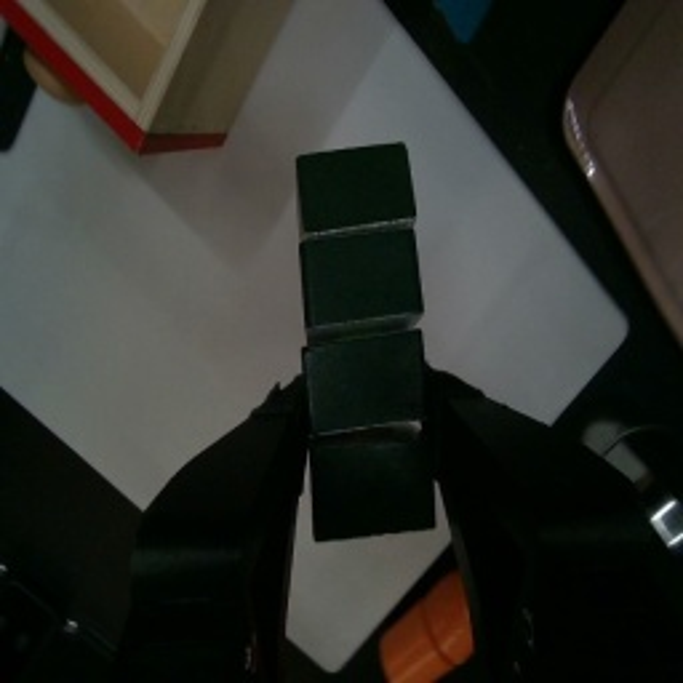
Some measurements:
**I'd like to know which is nearer the camera: pixel [316, 140] or pixel [113, 585].**
pixel [316, 140]

**Say the depth of pixel [548, 388]. Use inches.**
9.8

**In this image, is pixel [521, 345] over 5.4 inches away from the camera?**
Yes

**Pixel [273, 60] is how far from the camera in inches?**
8.5

**20 inches — is pixel [257, 174] closer than that to the camera?**
Yes

**What's the distance to pixel [580, 22] from the camera position in inches?**
8.2

